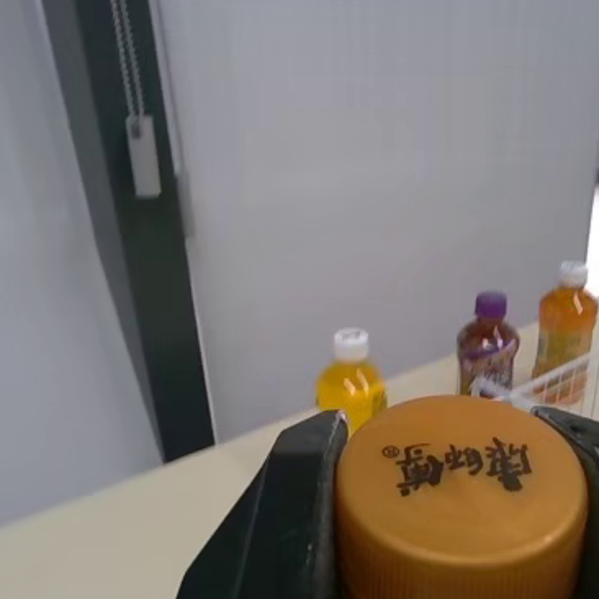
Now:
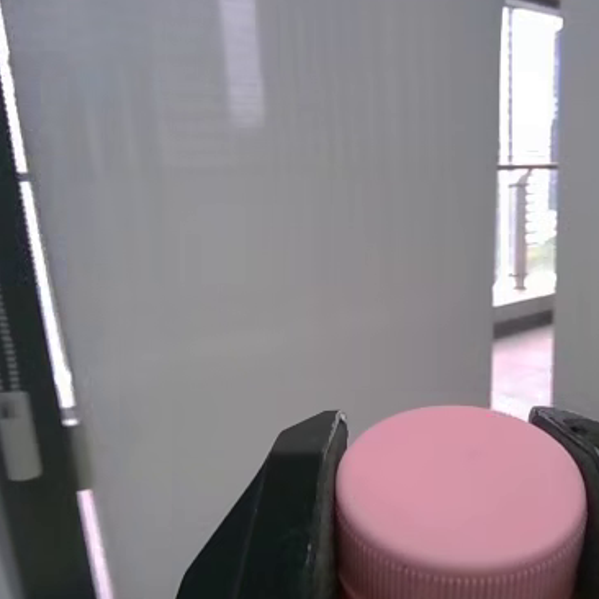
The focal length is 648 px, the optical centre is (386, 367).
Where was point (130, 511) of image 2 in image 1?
[230, 260]
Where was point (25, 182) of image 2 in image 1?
out of view
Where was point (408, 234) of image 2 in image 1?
[509, 10]
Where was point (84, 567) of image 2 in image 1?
[190, 304]
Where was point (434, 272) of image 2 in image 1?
[530, 56]
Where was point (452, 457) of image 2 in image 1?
moved
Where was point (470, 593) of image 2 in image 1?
moved
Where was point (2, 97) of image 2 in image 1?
out of view
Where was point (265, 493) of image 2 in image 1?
on the gripper
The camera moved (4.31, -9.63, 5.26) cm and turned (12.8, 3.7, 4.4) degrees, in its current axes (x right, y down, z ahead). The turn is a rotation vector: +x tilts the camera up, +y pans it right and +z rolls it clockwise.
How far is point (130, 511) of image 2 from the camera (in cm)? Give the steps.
Match in image 1: (230, 260)
Lens distortion: small
Corrected for the turn = (230, 260) rotated by (-12.8, -3.7, -4.4) degrees = (184, 419)
Parallax in y = 419 - 511 = -92 px
Pixels from centre = 419 - 367 = 52 px
Depth = (focal length * move down - pixels from centre * move ahead) / parallax = (648 * (-9.63) - 52 * 5.26) / (-92) = (-6240.24 - 273.52) / (-92) = -6513.76 / (-92) = 70.8 cm
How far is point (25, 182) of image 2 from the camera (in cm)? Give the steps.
Match in image 1: out of view, so can't triangulate
Depth by eye: about 57.1 cm
